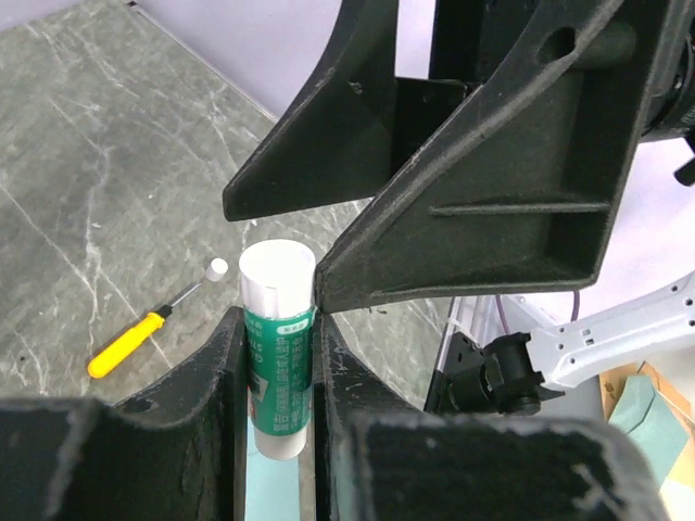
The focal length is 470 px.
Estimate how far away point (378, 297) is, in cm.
12.1
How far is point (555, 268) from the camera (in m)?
0.14
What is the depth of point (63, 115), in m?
0.56
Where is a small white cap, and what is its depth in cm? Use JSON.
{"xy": [216, 270], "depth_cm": 53.8}
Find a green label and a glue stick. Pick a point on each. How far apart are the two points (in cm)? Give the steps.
Green label: at (279, 357), depth ≈ 10.1 cm
Glue stick: at (277, 261), depth ≈ 11.6 cm
Offset across the image ≈ 2.1 cm
Depth offset = 11.6 − 10.1 = 1.5 cm
Distance = √(offset across the image² + depth offset²) = √(2.1² + 1.5²) = 2.6 cm
